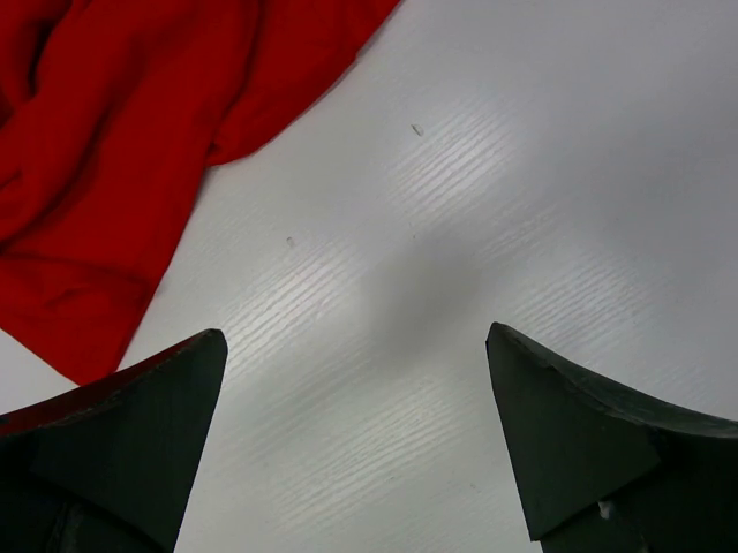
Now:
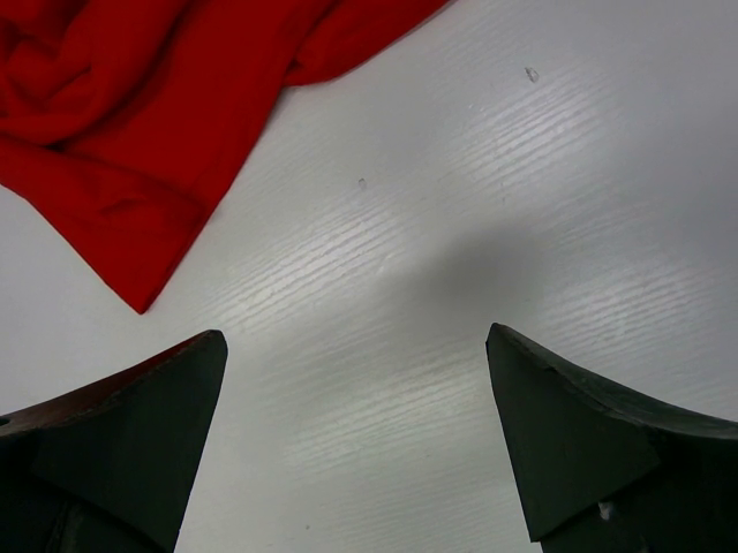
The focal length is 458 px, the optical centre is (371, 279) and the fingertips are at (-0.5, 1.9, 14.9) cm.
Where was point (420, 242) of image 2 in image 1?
[350, 284]
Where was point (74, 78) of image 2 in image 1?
[5, 185]
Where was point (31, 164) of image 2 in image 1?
out of view
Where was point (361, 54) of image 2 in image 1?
[272, 130]
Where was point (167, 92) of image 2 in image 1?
[98, 186]
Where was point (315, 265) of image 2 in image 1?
[259, 321]
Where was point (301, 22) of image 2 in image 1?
[214, 111]
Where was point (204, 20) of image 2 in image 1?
[125, 119]
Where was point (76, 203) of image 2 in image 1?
[21, 301]
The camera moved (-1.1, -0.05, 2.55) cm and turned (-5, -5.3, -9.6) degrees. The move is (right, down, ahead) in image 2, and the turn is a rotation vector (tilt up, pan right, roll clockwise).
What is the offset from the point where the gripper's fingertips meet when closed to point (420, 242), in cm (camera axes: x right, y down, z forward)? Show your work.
Same point in image 1: (350, 284)
Lens distortion: small
With the camera's turn undone = (350, 284) rotated by (5, 5.3, 9.6) degrees = (395, 244)
Shift in x = 395 - 420 = -25 px
Pixels from centre = 395 - 371 = 24 px
Depth = (focal length * move right - pixels from centre * move ahead) / shift = (458 * (-1.1) - 24 * 2.55) / (-25) = (-503.8 - 61.2) / (-25) = -565 / (-25) = 22.6 cm
Right of the camera = (x - centre x) * depth / focal length = (420 - 371) * 22.6 / 458 = 2.4 cm
Down from the camera = (y - centre y) * depth / focal length = (242 - 279) * 22.6 / 458 = -1.8 cm
From the fingertips = (right, down, depth) - fingertips = (2.4, -1.8, 22.6) - (-0.5, 1.9, 14.9) = (2.9, -3.7, 7.7) cm
Would the fingertips close on that exact spot? no
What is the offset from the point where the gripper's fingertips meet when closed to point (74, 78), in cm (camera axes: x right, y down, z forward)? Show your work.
Same point in image 1: (5, 185)
Lens distortion: small
With the camera's turn undone = (5, 185) rotated by (5, 5.3, 9.6) degrees = (84, 96)
Shift in y = 96 - 78 = 18 px
Pixels from centre = 96 - 279 = -183 px
Depth = (focal length * move down - pixels from centre * move ahead) / shift = (458 * (-0.05) - (-183) * 2.55) / 18 = (-22.9 - (-466.65)) / 18 = 443.75 / 18 = 24.7 cm
Right of the camera: about -16.3 cm
Down from the camera: about -11.0 cm
From the fingertips = (right, down, depth) - fingertips = (-16.3, -11.0, 24.7) - (-0.5, 1.9, 14.9) = (-15.8, -12.9, 9.8) cm
Would the fingertips close on that exact spot? no
